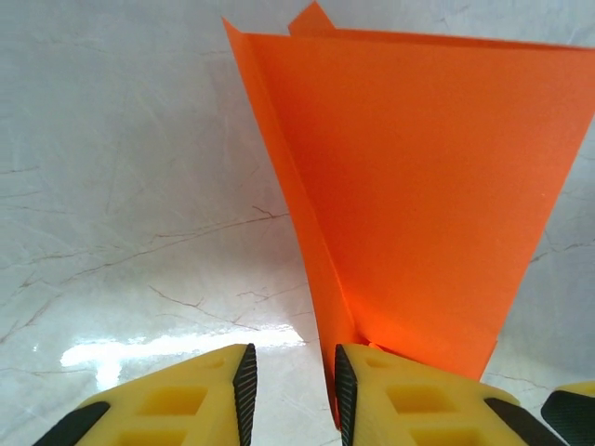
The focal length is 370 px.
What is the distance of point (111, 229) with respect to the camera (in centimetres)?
11.0

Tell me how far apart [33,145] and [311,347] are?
4.42 inches

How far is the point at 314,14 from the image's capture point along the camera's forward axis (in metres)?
0.11

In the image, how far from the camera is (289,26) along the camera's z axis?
11.3 cm

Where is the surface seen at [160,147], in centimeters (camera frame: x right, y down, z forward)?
(-4.0, -2.3, 11.0)

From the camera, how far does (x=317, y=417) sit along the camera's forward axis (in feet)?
0.48

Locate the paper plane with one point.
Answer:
(418,177)

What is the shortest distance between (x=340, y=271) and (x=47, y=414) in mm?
106

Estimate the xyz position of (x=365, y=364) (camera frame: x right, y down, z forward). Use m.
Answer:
(0.015, 0.029, 0.076)

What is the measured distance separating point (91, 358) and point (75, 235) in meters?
0.04

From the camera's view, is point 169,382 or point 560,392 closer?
point 169,382

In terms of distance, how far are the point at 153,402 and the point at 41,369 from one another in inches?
2.77

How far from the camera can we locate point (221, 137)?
4.50 inches

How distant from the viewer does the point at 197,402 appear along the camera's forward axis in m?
0.07

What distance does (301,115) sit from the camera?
0.369 ft

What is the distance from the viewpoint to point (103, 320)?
0.12 m

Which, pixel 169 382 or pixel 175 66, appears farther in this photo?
pixel 175 66

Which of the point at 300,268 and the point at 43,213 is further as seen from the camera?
the point at 300,268
